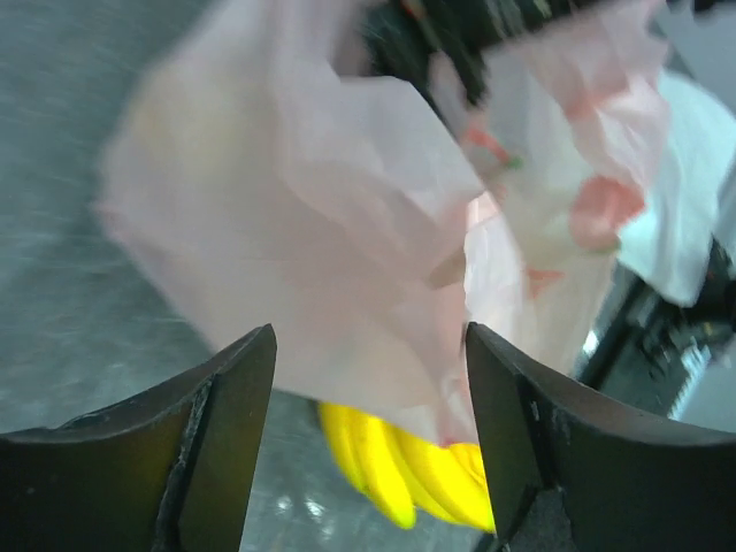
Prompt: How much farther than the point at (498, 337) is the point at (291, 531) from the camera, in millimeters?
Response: Roughly 257 millimetres

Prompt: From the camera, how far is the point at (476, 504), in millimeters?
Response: Roughly 372 millimetres

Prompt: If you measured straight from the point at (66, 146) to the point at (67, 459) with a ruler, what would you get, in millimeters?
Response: Roughly 377 millimetres

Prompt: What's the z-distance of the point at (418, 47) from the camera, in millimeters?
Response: Roughly 221 millimetres

